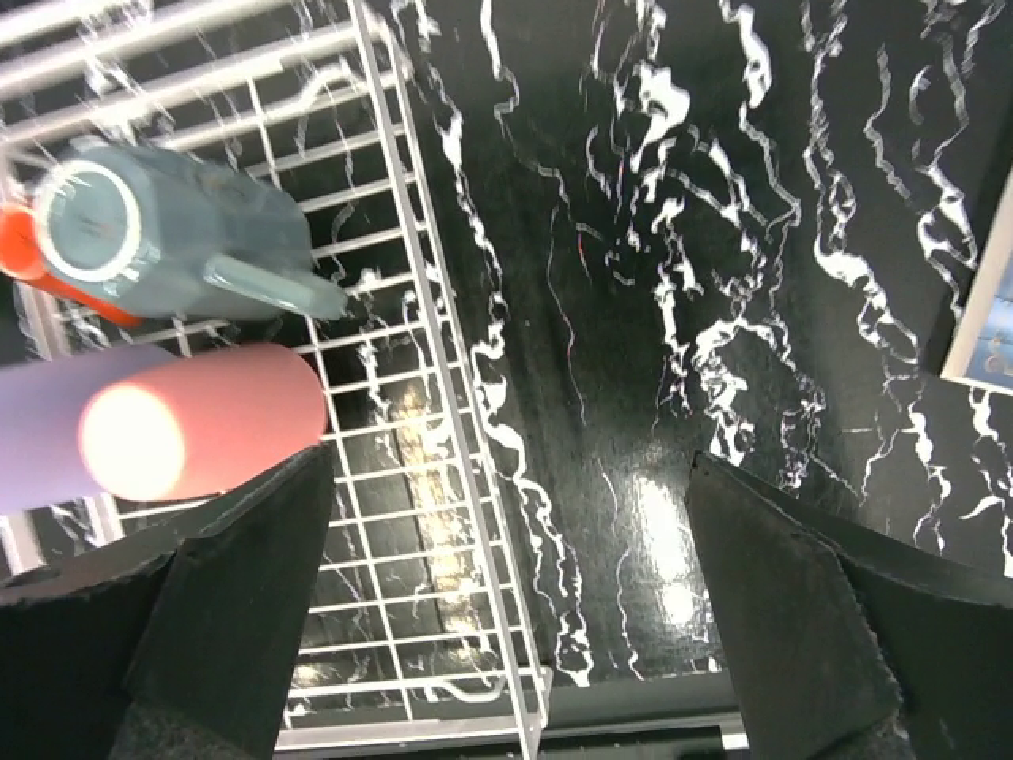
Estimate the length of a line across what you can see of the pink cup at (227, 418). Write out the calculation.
Actual size ≈ 12.1 cm
Edges: (83, 455), (321, 395)
Size in the image = sqrt((321 - 83)^2 + (455 - 395)^2) = 245 px
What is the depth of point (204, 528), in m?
0.097
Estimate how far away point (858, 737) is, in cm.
7.5
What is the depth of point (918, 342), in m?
0.348
